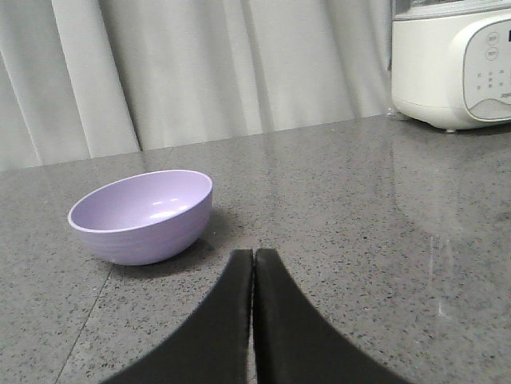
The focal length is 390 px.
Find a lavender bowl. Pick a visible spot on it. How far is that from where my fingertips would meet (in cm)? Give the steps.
Where the fingertips would meet: pixel (255, 277), depth ≈ 12.0 cm
Lavender bowl: pixel (128, 231), depth ≈ 31.6 cm
Ahead = object depth − fingertip depth = 31.6 − 12.0 = 19.6 cm
Right of the fingertips ≈ -10.0 cm
Down from the fingertips ≈ 1.2 cm
Total distance = √(ahead² + right² + down²) = √(19.6² + (-10.0)² + 1.2²) = 22.0 cm
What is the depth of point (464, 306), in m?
0.268
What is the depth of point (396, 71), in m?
0.657
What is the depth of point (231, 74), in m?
0.733
